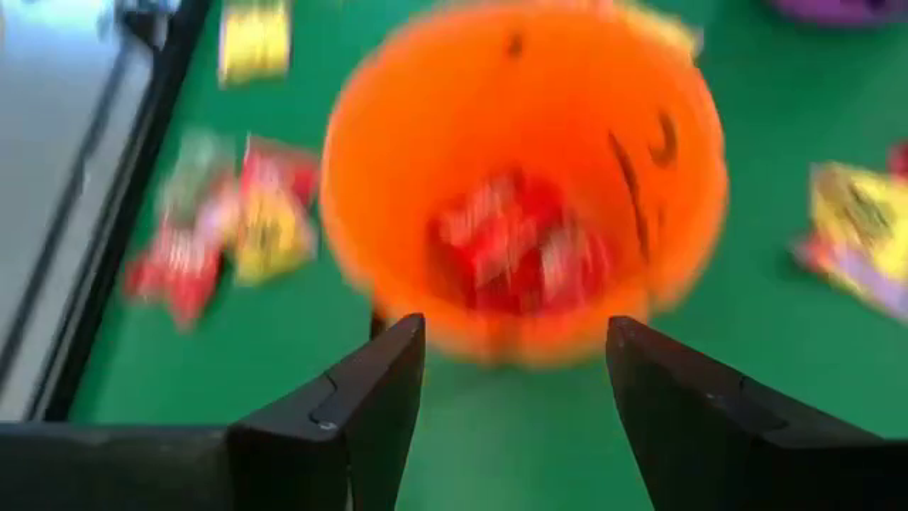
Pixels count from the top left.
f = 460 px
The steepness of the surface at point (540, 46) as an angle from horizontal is 74 deg.
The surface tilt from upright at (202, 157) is 80 deg.
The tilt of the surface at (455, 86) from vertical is 10 deg.
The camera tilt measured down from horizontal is 67 deg.
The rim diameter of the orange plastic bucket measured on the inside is 163 millimeters.
